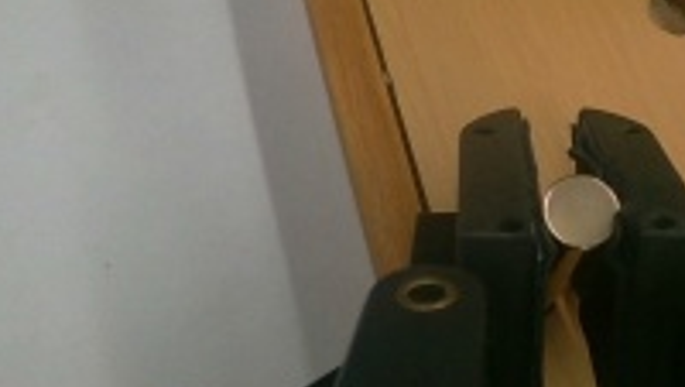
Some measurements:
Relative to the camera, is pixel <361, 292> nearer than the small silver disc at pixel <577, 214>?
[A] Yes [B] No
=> B
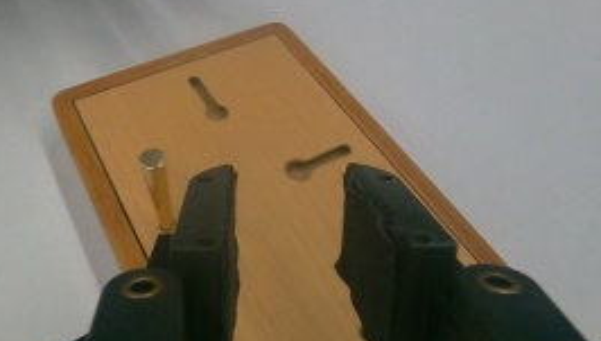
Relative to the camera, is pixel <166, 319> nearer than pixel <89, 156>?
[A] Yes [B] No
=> A
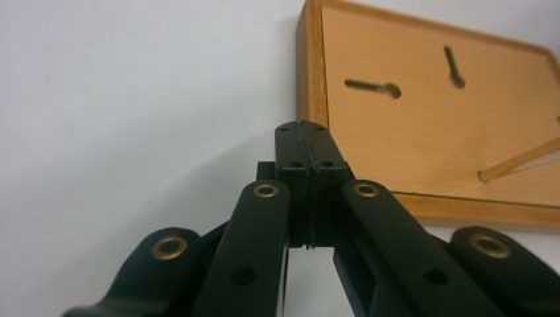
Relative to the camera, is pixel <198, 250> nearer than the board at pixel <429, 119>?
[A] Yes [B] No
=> A
